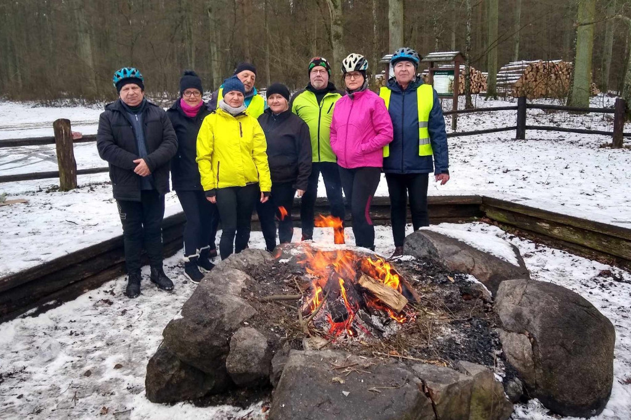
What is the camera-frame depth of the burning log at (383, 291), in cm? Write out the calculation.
Opposite edges: (361, 275), (404, 307)
True size across the view: about 38.3 cm
Size in the image = sqrt((404 - 361)^2 + (307 - 275)^2) = 54 px
Focal length: about 460 px
Depth = focal length * true size / size in the image = 460 * 38.3 / 54 = 326.3 cm
